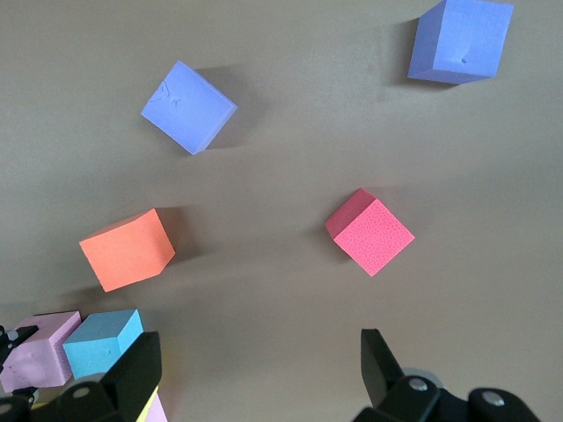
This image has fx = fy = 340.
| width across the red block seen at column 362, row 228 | 0.08m |
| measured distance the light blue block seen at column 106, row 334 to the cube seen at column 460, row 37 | 0.47m |
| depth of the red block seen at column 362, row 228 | 0.34m |
